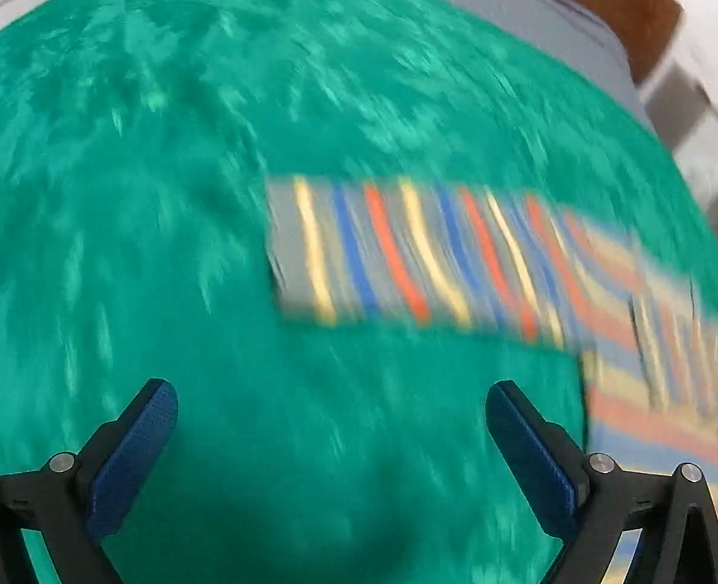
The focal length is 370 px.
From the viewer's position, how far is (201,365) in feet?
0.558

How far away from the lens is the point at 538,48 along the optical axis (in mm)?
760

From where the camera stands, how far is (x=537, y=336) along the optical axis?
0.243 m

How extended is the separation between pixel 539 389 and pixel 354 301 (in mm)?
141

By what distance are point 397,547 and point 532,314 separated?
18.2 centimetres

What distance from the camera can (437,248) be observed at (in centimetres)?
25.2

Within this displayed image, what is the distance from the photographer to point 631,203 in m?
0.439

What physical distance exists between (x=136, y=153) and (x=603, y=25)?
1731 mm

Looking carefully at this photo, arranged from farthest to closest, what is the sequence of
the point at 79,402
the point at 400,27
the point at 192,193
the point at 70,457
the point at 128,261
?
the point at 400,27, the point at 192,193, the point at 128,261, the point at 79,402, the point at 70,457

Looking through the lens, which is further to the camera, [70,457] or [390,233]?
[390,233]

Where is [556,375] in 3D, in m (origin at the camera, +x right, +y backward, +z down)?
(0.143, -0.236, 0.061)

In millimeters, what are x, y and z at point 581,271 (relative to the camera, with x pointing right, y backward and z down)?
(209, -303, -16)

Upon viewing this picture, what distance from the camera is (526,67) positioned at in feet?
1.932

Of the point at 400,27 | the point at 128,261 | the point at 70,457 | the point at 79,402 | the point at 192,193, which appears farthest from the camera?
the point at 400,27

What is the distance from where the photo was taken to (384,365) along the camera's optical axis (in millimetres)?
202

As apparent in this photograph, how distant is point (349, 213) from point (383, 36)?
0.364 m

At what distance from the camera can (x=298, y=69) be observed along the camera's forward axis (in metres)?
0.319

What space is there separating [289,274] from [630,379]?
0.301m

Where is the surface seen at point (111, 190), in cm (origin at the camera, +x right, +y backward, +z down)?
(-16.0, -19.5, -6.4)

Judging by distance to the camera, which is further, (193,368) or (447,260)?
(447,260)

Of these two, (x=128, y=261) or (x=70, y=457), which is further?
(x=128, y=261)

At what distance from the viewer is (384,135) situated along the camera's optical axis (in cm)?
30.3

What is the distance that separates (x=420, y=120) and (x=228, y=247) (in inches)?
9.32
